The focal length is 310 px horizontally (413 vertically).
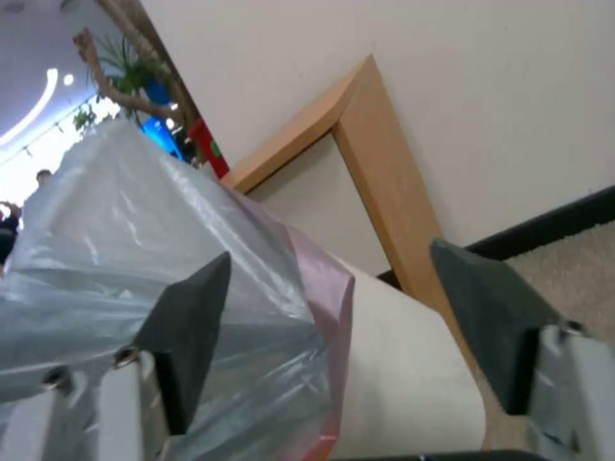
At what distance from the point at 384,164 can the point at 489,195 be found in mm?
366

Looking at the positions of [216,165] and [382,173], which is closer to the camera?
[382,173]

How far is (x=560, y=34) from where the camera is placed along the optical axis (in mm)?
550

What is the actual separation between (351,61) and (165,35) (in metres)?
0.450

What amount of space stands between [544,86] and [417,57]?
23.7 cm

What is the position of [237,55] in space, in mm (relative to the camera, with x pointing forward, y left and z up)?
(713, 163, 306)

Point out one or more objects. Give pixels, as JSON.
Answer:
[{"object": "trash can", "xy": [410, 365]}]

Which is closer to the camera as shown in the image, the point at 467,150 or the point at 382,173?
the point at 382,173

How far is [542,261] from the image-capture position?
663 mm

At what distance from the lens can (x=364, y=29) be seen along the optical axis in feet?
2.053

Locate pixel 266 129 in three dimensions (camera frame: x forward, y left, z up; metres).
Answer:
(0.759, 0.102, 0.189)

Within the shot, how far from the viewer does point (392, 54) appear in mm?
630

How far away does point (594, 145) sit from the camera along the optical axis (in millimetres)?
598

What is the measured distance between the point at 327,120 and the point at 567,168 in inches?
22.72

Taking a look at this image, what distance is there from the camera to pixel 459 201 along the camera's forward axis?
704mm

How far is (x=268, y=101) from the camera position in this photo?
73.3 cm

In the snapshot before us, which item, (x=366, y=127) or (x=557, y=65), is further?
(x=557, y=65)

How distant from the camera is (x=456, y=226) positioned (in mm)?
727
